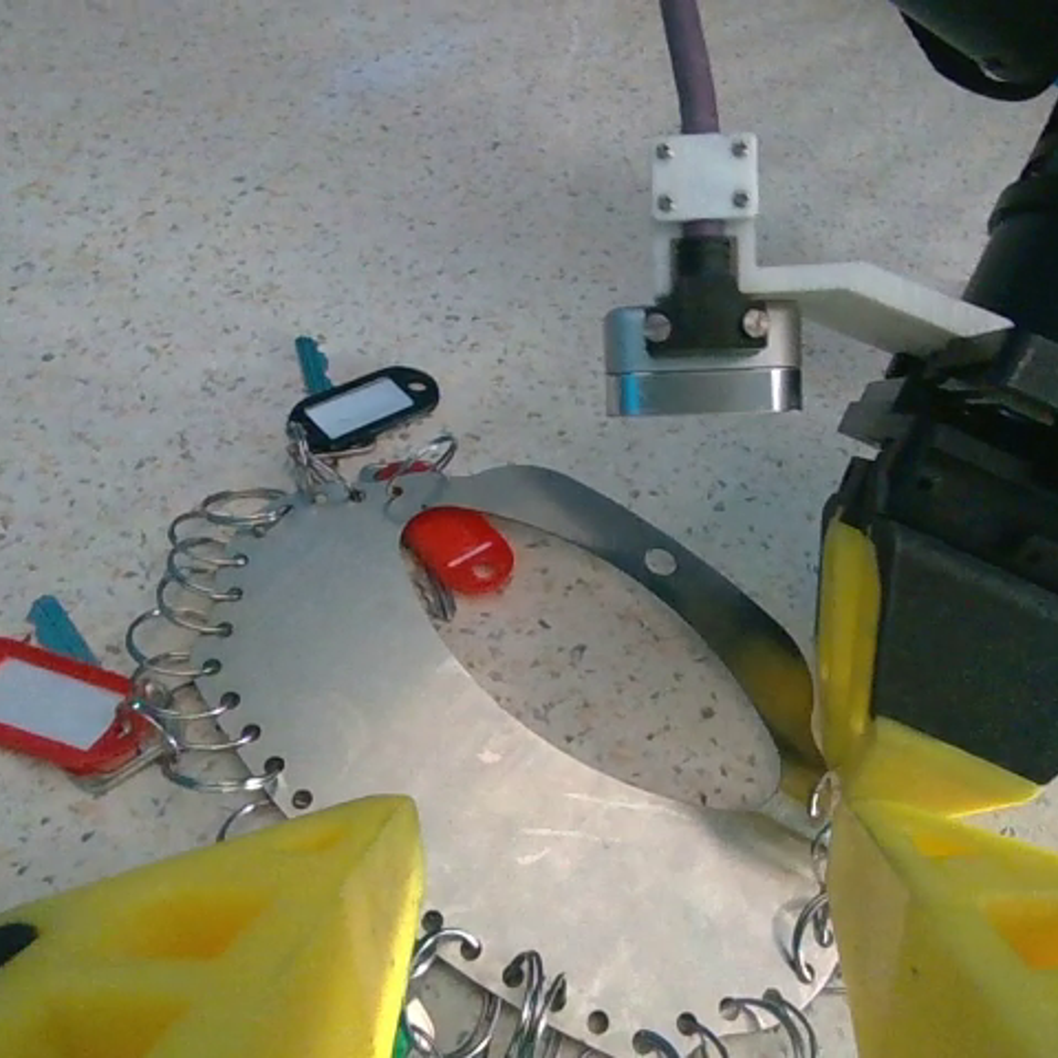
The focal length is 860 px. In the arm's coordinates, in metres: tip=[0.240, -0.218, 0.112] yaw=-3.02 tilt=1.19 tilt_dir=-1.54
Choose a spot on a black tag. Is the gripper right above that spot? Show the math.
Black tag: at (364, 408)
Spot straight below the gripper: (516, 1025)
Error right in the image ≈ -0.061 m
Error up in the image ≈ 0.160 m
Image right, in the arm's axes = (cos(yaw), sin(yaw)) = (cos(-3.02), sin(-3.02)) = (-0.993, -0.121)
Image up, in the arm's axes = (-sin(yaw), cos(yaw)) = (0.121, -0.993)
Move = error right × image right + error up × image up = -0.061 × (-0.993, -0.121) + 0.160 × (0.121, -0.993) = (0.080, -0.151) m
New position = tip + move = (0.240, -0.218) + (0.080, -0.151) = (0.320, -0.369) m
Length of the move = √(0.080² + (-0.151)²) = 0.171 m
Lined up (within 0.02 m)? 0.171 ≥ 0.02, so no
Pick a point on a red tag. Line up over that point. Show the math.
Red tag: at (31, 695)
Spot straight below the gripper: (516, 1025)
Error right in the image ≈ -0.113 m
Error up in the image ≈ 0.057 m
Image right, in the arm's axes = (cos(yaw), sin(yaw)) = (cos(-3.02), sin(-3.02)) = (-0.993, -0.121)
Image up, in the arm's axes = (-sin(yaw), cos(yaw)) = (0.121, -0.993)
Move = error right × image right + error up × image up = -0.113 × (-0.993, -0.121) + 0.057 × (0.121, -0.993) = (0.119, -0.043) m
New position = tip + move = (0.240, -0.218) + (0.119, -0.043) = (0.359, -0.261) m
Length of the move = √(0.119² + (-0.043)²) = 0.127 m
Lined up to begin with (within 0.02 m)? 0.127 ≥ 0.02, so no
